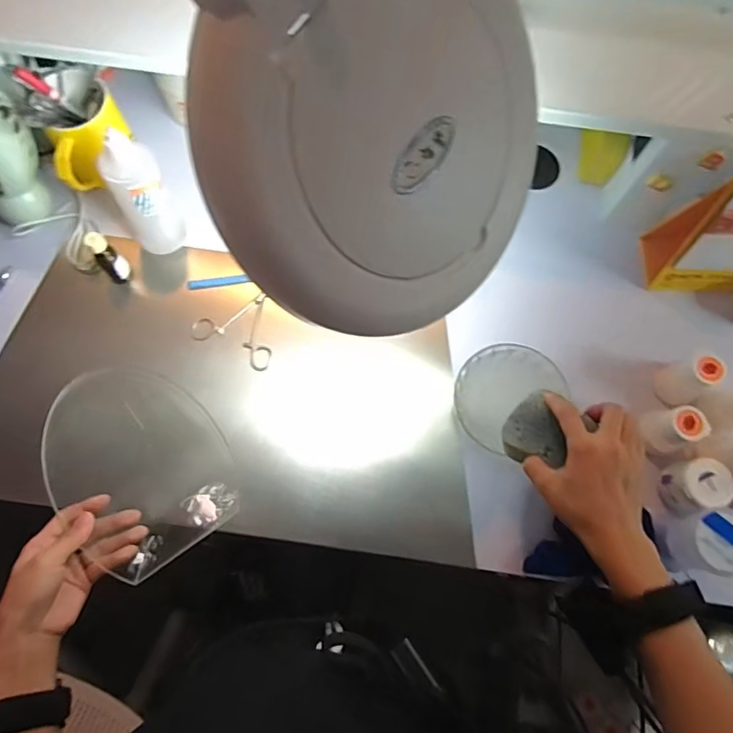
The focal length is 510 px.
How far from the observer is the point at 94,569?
1.472ft

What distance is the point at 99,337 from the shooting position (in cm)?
61.6

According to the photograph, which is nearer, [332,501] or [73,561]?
[73,561]

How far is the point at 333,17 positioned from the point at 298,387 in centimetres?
42.0

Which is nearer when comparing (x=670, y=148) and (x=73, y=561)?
(x=73, y=561)

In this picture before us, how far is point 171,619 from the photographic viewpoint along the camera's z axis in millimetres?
1206

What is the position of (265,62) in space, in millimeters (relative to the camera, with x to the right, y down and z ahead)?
(-45, -133, 235)

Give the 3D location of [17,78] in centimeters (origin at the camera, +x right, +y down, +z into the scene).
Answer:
(-38.1, -31.2, 57.0)

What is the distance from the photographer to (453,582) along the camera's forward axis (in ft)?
2.004

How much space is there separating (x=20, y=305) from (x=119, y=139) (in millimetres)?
257

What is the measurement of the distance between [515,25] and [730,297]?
50.7cm

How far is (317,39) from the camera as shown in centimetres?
24.9

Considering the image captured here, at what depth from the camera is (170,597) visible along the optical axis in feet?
4.048

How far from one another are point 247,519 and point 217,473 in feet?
0.284

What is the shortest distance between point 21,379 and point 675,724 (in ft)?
2.357

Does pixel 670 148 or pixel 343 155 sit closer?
pixel 343 155

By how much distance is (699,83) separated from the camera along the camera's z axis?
737 mm

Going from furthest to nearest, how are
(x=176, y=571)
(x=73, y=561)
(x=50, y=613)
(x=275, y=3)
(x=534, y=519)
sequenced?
(x=176, y=571), (x=534, y=519), (x=73, y=561), (x=50, y=613), (x=275, y=3)

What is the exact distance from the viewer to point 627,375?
623 mm

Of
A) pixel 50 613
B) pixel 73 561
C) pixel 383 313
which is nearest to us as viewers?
pixel 383 313

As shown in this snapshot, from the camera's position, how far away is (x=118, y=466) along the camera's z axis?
1.593ft

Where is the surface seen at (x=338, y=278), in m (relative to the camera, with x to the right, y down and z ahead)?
(-0.016, -0.048, 0.288)

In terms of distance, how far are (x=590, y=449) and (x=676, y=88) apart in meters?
0.615
